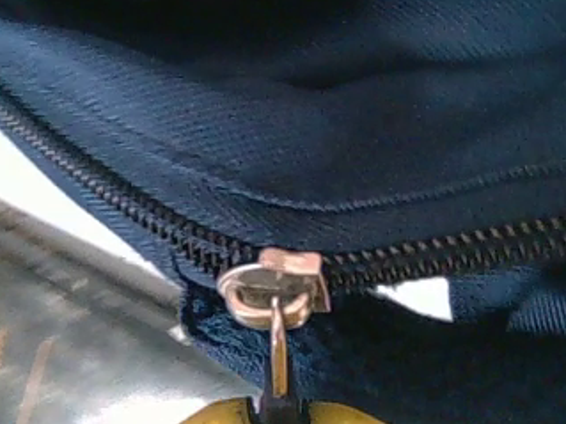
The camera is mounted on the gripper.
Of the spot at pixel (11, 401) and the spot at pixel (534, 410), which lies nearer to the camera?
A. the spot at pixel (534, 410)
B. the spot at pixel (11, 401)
A. the spot at pixel (534, 410)
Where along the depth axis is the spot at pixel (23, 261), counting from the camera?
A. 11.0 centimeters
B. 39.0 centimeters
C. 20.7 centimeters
C. 20.7 centimeters
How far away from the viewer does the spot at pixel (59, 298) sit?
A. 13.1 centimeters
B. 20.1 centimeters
B. 20.1 centimeters
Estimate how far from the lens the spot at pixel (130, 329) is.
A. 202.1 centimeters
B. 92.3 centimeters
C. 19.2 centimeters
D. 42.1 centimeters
C. 19.2 centimeters
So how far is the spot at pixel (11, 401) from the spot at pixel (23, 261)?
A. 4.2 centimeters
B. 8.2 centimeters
A. 4.2 centimeters
